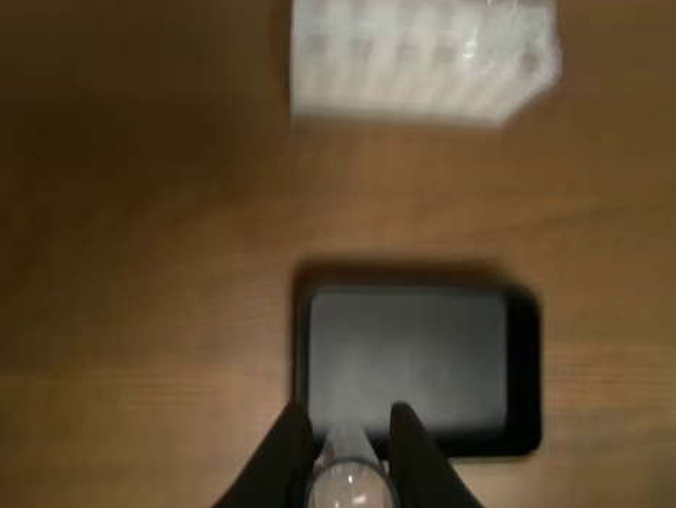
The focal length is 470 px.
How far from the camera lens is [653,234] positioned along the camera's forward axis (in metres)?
0.410

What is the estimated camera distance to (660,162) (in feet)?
1.369

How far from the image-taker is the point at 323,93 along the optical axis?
346 mm

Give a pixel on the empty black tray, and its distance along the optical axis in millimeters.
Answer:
(401, 362), 376 millimeters

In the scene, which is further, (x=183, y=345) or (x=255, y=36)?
(x=255, y=36)

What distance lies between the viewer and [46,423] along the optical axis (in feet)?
1.146

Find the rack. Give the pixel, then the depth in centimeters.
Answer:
[424, 61], 31.2 centimeters

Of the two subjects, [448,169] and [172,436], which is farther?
[448,169]

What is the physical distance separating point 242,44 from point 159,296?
21.6cm

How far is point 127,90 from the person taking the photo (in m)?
0.375

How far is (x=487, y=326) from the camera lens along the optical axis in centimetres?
38.5

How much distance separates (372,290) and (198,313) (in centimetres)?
13.9

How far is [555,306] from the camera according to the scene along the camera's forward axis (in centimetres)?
39.5

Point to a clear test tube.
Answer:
[348, 484]

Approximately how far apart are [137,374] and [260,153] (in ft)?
0.645

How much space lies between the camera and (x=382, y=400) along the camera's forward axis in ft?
1.219

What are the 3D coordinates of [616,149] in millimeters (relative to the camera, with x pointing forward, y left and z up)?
(414, -252, 95)

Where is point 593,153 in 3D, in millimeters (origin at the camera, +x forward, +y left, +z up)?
(411, -230, 90)

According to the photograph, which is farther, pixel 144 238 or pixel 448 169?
pixel 448 169

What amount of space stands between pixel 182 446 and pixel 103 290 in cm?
13.3
